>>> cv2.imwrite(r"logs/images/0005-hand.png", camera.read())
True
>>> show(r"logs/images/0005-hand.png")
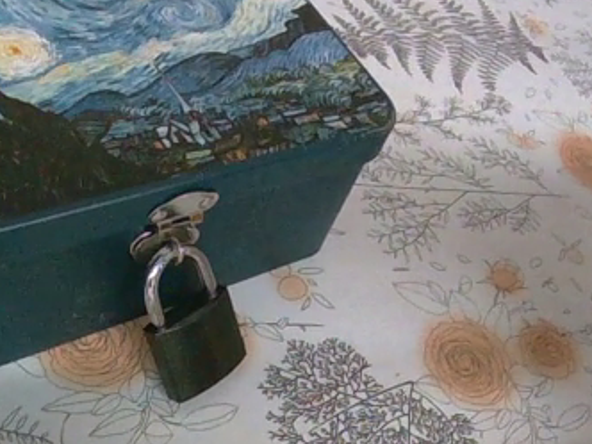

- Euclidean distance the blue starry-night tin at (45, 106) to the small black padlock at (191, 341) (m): 0.083
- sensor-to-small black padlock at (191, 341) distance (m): 0.221
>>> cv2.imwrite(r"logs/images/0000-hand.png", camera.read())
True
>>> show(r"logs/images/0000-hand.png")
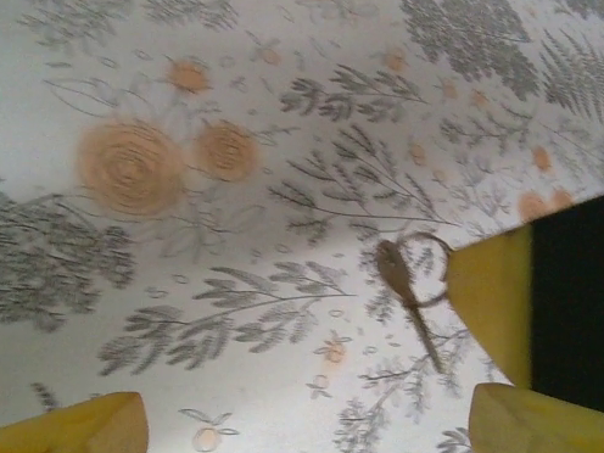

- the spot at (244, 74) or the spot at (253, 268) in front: spot at (253, 268)
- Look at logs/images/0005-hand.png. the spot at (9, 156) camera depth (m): 0.183
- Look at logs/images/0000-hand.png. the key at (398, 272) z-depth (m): 0.237
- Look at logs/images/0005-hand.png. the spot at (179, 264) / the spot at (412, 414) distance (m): 0.107
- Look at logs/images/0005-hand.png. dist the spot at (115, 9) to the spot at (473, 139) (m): 0.211
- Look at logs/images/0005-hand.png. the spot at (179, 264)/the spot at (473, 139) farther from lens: spot at (473, 139)
